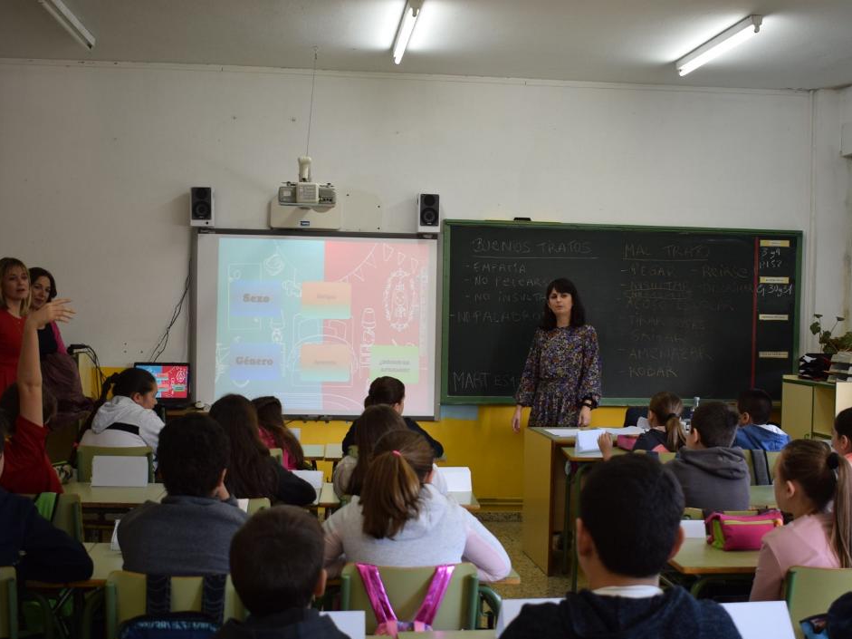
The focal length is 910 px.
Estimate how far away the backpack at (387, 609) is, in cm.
228.3
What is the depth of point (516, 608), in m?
1.809
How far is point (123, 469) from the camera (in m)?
3.758
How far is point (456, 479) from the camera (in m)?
3.852
